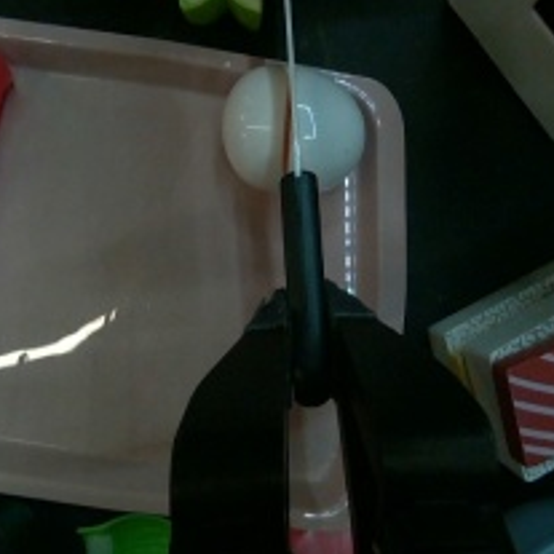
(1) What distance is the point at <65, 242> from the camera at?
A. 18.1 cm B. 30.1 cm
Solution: A
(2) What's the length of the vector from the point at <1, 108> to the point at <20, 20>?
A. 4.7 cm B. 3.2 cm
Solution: B
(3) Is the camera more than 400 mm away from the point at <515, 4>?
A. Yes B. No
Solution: B
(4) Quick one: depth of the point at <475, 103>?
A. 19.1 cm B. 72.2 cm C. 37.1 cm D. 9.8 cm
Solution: A
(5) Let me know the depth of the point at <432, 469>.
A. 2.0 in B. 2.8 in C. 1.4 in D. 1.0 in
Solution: B
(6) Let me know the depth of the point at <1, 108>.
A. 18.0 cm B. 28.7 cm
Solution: A
